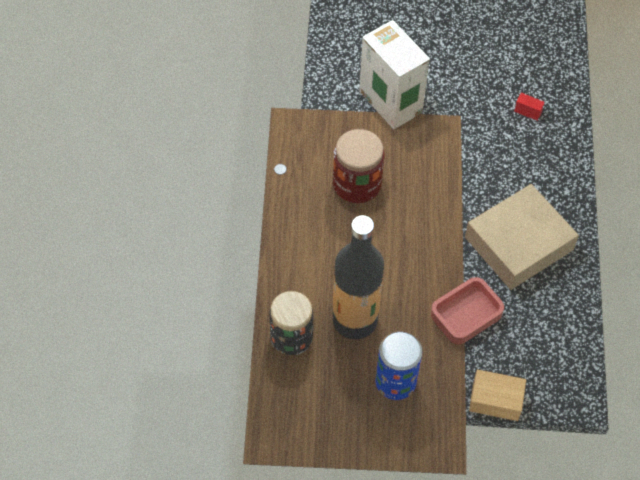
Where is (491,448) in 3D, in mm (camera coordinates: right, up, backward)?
(403, -489, -2951)

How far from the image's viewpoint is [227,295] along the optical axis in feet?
10.331

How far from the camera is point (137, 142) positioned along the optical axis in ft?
11.097

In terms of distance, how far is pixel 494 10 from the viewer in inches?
96.07

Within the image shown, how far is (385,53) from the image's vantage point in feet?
7.149

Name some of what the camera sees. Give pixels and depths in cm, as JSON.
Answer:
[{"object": "jar", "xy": [291, 323], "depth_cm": 197.2}, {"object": "tray", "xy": [467, 310], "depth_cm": 209.9}]

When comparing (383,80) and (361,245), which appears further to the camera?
(383,80)

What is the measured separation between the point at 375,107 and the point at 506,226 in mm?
354

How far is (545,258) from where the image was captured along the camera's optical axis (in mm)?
2110

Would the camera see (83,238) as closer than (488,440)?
No

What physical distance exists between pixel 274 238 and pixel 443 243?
0.292m

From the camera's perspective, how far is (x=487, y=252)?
2129 millimetres

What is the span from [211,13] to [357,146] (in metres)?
1.608

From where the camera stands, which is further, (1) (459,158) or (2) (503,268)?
(1) (459,158)

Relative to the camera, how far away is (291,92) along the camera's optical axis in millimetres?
3475

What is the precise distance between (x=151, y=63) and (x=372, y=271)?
5.876 feet

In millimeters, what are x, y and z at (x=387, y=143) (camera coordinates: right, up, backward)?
(122, 175, -2274)

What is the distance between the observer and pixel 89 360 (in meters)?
3.053
